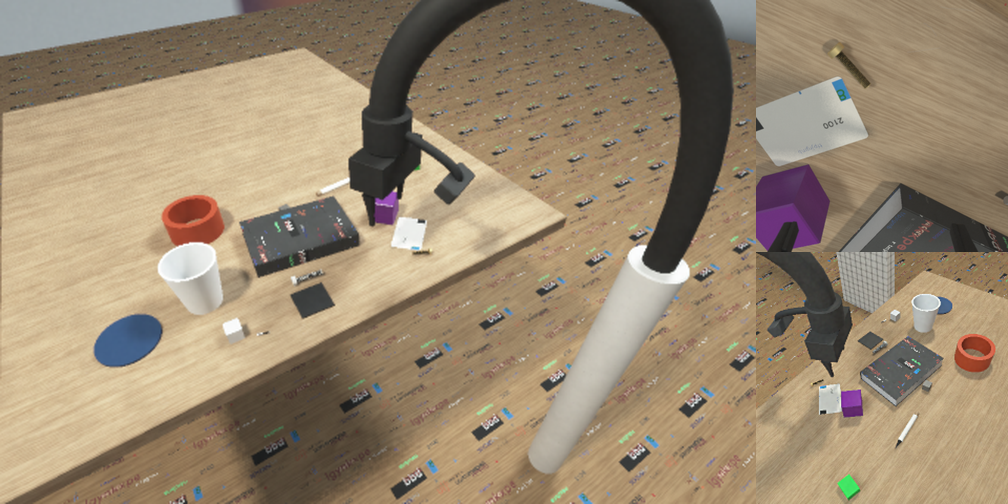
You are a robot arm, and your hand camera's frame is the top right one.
Question: The card at (806,122) left of the gripper?
Answer: yes

Question: The cube at (787,205) left of the gripper?
Answer: yes

Question: The bolt at (848,64) left of the gripper?
Answer: yes

Question: Suppose you drive the end effector forward by 80 millimeters. Would you still come up short of the cube at (787,205)?
Answer: no

